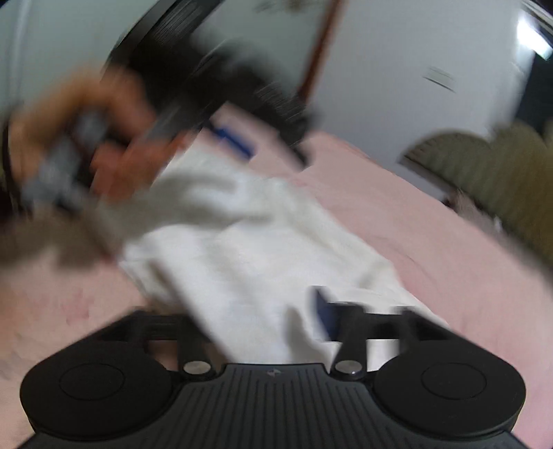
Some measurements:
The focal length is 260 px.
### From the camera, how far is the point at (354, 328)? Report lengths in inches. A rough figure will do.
3 in

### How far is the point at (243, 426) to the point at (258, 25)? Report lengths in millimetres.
1394 mm

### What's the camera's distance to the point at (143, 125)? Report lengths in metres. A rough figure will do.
0.13 m

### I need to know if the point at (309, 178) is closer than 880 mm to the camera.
yes

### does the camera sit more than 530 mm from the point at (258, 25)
yes

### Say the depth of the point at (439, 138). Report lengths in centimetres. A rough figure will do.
112 cm

